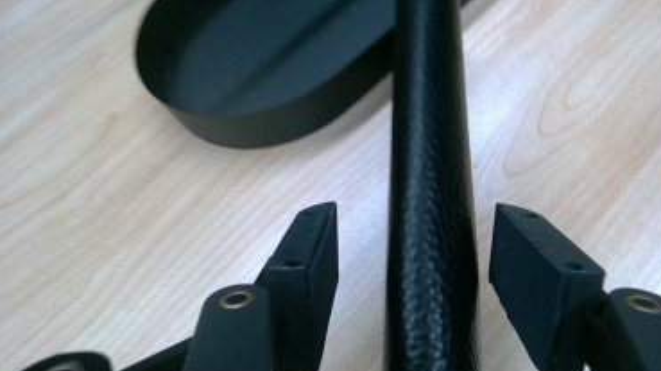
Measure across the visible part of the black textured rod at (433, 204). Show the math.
Actual size ~ 2.2 cm
Endpoints: (391, 204), (472, 204)
Apparent size = 472 - 391 = 81 px
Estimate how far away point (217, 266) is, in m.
0.20
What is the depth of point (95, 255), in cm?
21.3
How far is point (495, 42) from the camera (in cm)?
22.9
